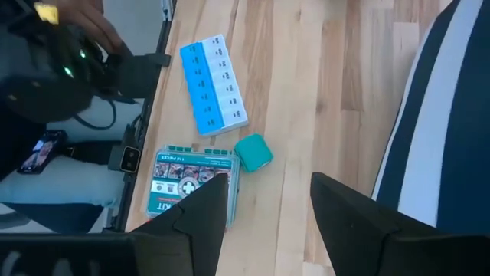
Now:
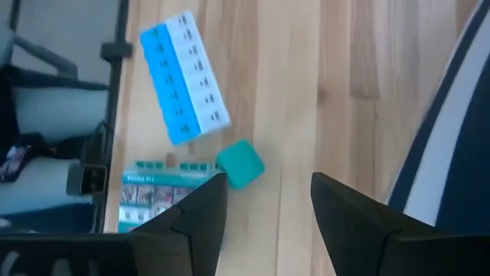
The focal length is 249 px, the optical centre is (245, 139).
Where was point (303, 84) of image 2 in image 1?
[306, 97]
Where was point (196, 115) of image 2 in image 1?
[221, 112]
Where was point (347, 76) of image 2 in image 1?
[339, 93]
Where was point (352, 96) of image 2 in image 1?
[343, 108]
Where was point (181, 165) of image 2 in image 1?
[206, 150]
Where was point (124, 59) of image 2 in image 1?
[162, 67]
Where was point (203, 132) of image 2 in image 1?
[225, 126]
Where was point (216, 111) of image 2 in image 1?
[237, 110]
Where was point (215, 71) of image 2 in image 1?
[238, 81]
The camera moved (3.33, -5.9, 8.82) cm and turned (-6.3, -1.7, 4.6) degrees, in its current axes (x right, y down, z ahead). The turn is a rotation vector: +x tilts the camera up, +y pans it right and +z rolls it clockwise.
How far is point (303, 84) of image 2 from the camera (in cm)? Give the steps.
Match in image 1: (306, 97)
Lens distortion: small
Without the rotation = (306, 97) rotated by (6.3, 1.7, -4.6) degrees = (311, 62)
Parallax in y = 62 - 84 = -22 px
Pixels from centre = 62 - 139 = -77 px
Depth = (focal length * move down - pixels from centre * move ahead) / parallax = (249 * (-5.9) - (-77) * 8.82) / (-22) = (-1469.1 - (-679.14)) / (-22) = -789.96 / (-22) = 35.9 cm
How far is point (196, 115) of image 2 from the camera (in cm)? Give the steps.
Match in image 1: (221, 112)
Lens distortion: small
Without the rotation = (221, 112) rotated by (6.3, 1.7, -4.6) degrees = (225, 86)
Parallax in x = 225 - 196 = 29 px
Pixels from centre = 225 - 245 = -20 px
Depth = (focal length * move right - pixels from centre * move ahead) / parallax = (249 * 3.33 - (-20) * 8.82) / 29 = (829.17 - (-176.4)) / 29 = 1005.57 / 29 = 34.7 cm
